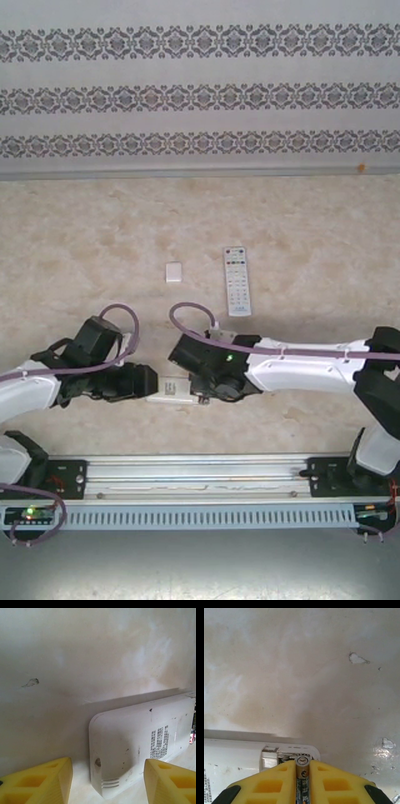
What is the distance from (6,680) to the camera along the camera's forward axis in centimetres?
6.8

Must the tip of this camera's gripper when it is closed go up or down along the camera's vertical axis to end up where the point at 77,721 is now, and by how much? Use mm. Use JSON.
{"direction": "up", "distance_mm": 26}

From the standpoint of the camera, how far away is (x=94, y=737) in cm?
8.8

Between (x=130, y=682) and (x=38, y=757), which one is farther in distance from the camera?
(x=130, y=682)

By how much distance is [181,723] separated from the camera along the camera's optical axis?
0.406ft

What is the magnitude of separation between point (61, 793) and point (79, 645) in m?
0.072

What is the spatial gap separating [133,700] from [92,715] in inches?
1.37

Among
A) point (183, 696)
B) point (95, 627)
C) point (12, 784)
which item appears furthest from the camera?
point (183, 696)

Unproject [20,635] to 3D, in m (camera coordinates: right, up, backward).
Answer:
(-0.032, 0.029, -0.068)

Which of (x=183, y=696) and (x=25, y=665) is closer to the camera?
(x=25, y=665)

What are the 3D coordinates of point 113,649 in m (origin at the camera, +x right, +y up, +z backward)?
(0.009, 0.033, -0.094)

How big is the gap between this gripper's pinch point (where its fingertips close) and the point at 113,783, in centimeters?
1.1

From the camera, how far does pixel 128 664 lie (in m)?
0.103

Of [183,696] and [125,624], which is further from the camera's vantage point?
[183,696]

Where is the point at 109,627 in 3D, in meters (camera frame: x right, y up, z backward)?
(0.007, 0.044, -0.089)

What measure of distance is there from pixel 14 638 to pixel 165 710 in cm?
9.8

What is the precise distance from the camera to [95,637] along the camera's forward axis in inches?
3.37

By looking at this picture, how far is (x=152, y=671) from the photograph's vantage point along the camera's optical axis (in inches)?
4.60

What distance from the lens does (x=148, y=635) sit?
106mm

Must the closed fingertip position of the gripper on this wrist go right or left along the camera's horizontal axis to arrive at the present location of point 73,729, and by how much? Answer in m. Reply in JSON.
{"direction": "left", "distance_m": 0.020}

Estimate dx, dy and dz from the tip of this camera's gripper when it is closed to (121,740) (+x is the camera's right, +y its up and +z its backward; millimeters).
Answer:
(7, 16, 3)

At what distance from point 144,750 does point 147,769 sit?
1.7cm

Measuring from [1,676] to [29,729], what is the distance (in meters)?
0.027

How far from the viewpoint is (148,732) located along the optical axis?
0.332ft

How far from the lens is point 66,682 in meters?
0.083

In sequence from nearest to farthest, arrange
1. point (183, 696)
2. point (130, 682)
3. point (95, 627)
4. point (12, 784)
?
1. point (12, 784)
2. point (95, 627)
3. point (130, 682)
4. point (183, 696)

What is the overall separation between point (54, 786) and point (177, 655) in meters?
0.129
